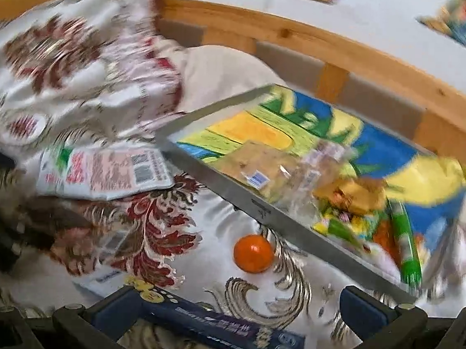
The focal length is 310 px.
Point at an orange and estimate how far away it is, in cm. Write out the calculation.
Location: (253, 254)
Endpoints: (233, 254), (274, 254)
Size in pixels = 274 − 233 = 41 px
Physical size ≈ 3.5 cm
Depth = focal length × physical size / size in pixels = 310 × 3.5 / 41 = 26.5 cm
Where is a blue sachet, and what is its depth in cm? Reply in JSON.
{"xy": [228, 328], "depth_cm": 18.9}
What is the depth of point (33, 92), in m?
0.355
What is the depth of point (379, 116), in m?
0.469
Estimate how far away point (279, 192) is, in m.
0.312
